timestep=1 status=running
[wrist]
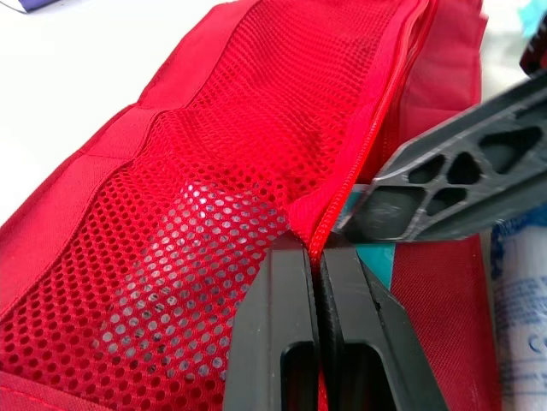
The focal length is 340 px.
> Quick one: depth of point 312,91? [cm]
14.7 cm
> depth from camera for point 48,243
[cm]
12.2 cm
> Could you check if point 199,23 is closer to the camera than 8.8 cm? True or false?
false
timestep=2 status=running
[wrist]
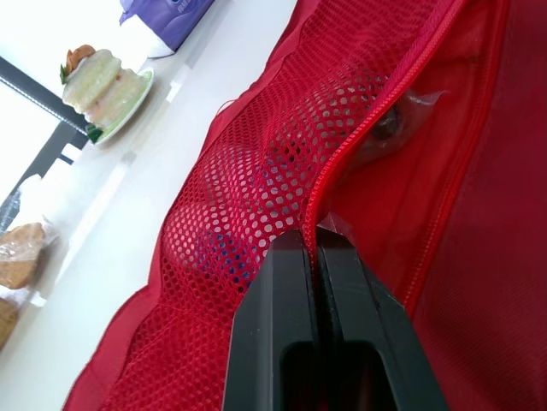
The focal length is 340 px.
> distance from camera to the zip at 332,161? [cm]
10.3 cm
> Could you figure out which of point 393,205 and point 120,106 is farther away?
point 120,106
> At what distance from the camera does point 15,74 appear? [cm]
58.7 cm
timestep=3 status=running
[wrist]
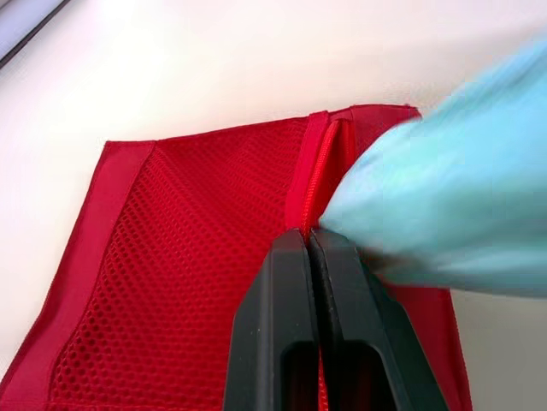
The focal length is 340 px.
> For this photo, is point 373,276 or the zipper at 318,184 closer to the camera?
point 373,276
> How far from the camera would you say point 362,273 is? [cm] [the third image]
6.7 cm
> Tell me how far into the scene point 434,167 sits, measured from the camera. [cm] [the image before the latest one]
12.7 cm
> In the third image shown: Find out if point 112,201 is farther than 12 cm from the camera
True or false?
true
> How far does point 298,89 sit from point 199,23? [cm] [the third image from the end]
11.3 cm
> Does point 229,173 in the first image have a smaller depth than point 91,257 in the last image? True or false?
true
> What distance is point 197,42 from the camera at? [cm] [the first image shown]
19.5 cm
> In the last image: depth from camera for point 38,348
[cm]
13.5 cm
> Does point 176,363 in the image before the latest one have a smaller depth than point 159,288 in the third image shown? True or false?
true
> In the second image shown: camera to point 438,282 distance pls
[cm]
10.8 cm
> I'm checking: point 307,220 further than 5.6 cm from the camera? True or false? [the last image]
true
